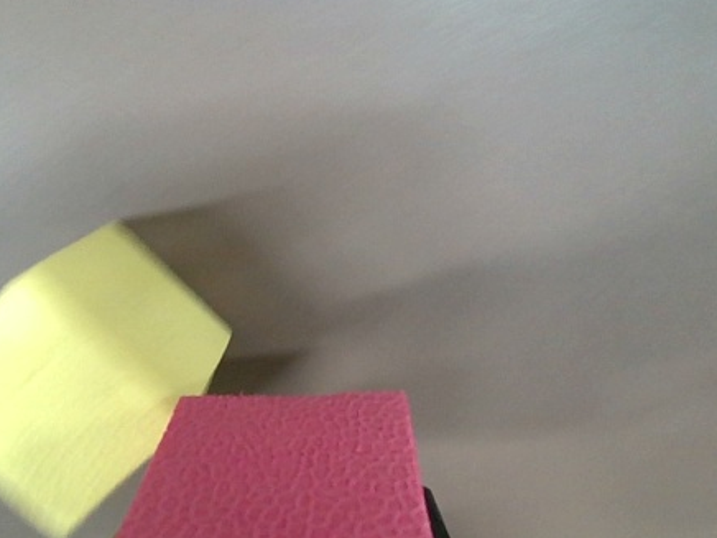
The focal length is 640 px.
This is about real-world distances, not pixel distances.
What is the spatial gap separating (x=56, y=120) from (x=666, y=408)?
0.24 m

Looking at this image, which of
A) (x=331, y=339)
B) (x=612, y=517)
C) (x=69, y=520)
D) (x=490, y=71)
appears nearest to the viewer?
(x=69, y=520)

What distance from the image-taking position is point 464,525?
26.0 cm

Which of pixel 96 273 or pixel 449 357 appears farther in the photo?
pixel 449 357

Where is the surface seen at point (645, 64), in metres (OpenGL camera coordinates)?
(0.092, 0.065, -0.208)

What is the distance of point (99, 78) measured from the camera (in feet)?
0.68

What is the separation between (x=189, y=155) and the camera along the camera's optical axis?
0.21 m

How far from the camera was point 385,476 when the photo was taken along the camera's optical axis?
5.35 inches

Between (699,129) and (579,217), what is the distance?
0.05 metres

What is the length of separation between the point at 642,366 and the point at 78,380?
0.20m

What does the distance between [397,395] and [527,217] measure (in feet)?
0.29

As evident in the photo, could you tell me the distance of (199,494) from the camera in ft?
0.42

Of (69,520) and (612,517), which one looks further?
(612,517)

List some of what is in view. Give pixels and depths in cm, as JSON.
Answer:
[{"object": "red foam cube", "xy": [278, 517], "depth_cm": 12.3}]

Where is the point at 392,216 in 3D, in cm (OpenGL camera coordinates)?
(1.1, 1.8, -22.1)

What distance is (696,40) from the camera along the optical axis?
206mm

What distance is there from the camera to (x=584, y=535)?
26.2 centimetres

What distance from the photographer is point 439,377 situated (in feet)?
0.79
